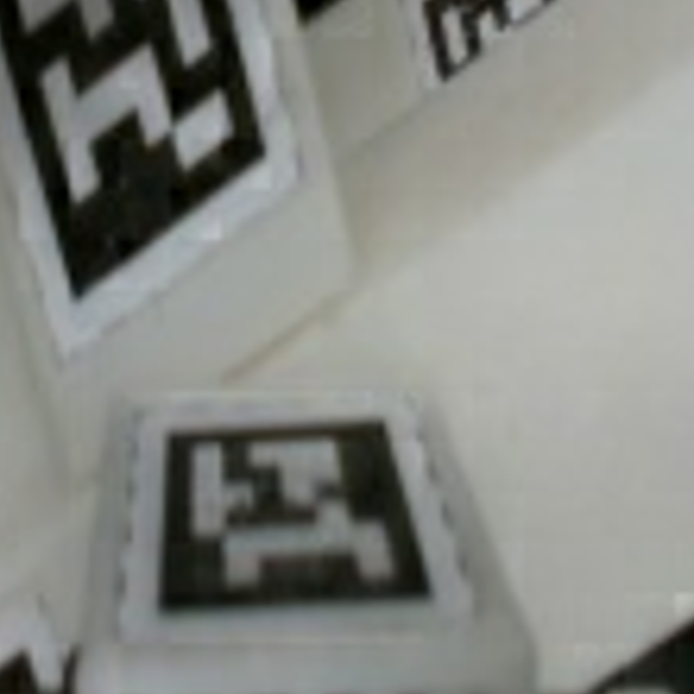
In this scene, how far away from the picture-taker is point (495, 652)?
2.60 inches

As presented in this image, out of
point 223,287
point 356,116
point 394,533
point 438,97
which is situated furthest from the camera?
point 356,116

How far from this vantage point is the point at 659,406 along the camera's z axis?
10.2 centimetres

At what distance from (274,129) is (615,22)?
0.132 feet

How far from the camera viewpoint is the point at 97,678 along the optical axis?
63mm

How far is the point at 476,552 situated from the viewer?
0.237 feet

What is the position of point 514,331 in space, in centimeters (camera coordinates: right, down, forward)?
(1.6, -0.1, 9.9)

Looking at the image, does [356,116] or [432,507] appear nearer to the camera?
[432,507]

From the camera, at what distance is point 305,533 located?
73 mm

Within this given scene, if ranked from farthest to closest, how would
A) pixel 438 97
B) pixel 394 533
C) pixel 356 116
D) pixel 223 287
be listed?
pixel 356 116 → pixel 438 97 → pixel 223 287 → pixel 394 533

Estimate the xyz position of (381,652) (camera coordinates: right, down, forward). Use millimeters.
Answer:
(2, 11, 65)

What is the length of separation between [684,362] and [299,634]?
51 mm

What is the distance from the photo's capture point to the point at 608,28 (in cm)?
11.0

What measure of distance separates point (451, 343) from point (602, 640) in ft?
0.079

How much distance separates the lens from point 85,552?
98mm

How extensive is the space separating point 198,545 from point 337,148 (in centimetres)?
10.2

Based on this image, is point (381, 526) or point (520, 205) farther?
point (520, 205)

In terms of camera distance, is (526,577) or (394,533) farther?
(526,577)

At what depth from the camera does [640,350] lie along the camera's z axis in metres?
0.100

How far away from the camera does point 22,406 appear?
103mm

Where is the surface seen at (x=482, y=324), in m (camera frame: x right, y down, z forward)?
(0.013, -0.001, 0.098)

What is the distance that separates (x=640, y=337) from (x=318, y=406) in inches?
1.34

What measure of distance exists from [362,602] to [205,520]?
1.3 cm
